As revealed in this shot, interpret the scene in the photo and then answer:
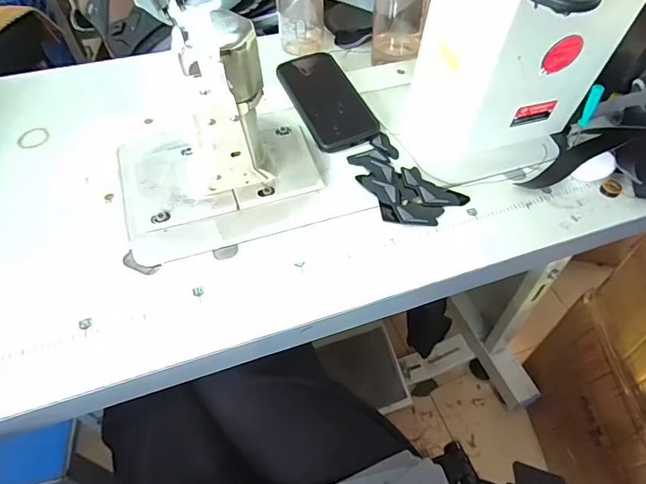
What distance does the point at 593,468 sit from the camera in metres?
0.789

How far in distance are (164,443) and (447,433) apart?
0.810 meters

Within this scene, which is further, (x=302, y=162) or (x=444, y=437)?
(x=444, y=437)

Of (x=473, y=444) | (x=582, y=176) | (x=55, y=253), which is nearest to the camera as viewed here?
(x=55, y=253)

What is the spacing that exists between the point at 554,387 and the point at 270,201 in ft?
2.641

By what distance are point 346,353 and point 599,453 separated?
518 millimetres

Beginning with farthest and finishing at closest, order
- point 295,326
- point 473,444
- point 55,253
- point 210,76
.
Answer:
1. point 473,444
2. point 55,253
3. point 295,326
4. point 210,76

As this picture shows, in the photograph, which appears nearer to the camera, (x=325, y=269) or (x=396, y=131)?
(x=325, y=269)

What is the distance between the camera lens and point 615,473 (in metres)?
0.729

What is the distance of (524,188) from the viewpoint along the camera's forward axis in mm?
492

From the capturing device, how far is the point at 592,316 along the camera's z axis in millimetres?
815

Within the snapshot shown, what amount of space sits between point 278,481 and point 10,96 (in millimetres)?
622

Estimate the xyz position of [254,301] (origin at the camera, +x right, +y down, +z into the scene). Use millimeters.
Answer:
(-64, 56, 416)

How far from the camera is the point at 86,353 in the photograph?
38.4 centimetres

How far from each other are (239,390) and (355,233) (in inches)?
7.94

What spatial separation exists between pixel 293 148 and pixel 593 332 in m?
0.692

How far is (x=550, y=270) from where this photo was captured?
2.571 ft

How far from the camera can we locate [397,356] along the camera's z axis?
1114mm

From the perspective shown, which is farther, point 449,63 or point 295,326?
point 449,63

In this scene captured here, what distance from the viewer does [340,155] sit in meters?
0.520

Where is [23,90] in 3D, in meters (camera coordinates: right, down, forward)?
(-0.420, -0.214, 0.634)

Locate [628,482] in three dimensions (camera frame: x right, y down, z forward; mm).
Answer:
(513, 404, 701)

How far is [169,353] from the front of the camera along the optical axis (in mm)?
393
